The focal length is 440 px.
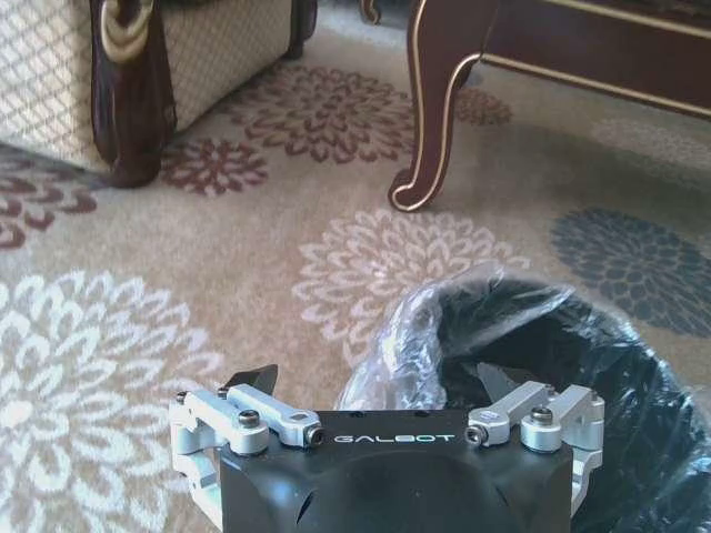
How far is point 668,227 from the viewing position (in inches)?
39.79

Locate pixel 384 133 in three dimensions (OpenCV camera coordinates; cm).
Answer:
(7.2, -35.8, 112.1)

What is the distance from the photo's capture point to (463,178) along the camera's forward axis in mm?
1020

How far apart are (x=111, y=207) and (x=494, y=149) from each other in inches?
36.01

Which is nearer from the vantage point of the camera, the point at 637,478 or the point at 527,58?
the point at 637,478

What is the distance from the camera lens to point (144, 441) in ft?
1.590

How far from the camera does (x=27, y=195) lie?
739 millimetres

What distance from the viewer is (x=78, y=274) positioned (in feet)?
2.088

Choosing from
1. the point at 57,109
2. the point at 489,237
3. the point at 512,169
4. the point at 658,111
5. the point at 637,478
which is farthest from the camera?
the point at 658,111

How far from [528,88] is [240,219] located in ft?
4.201

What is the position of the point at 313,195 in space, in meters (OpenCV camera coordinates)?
(-0.086, -0.154, 0.874)

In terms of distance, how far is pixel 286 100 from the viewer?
3.833ft

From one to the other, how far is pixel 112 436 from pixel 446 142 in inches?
26.32

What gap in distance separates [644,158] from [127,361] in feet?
4.689

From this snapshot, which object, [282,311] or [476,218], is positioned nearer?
[282,311]

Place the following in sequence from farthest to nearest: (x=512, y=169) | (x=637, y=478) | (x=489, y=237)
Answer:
(x=512, y=169) > (x=489, y=237) > (x=637, y=478)

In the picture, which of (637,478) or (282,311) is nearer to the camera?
(637,478)

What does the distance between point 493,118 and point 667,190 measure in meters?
0.507

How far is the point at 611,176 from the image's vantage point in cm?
115.8

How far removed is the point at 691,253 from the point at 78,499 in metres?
1.160

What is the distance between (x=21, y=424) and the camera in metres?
0.477

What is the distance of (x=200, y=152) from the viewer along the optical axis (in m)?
0.925

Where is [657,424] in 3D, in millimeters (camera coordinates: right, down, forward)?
(218, 110, 315)
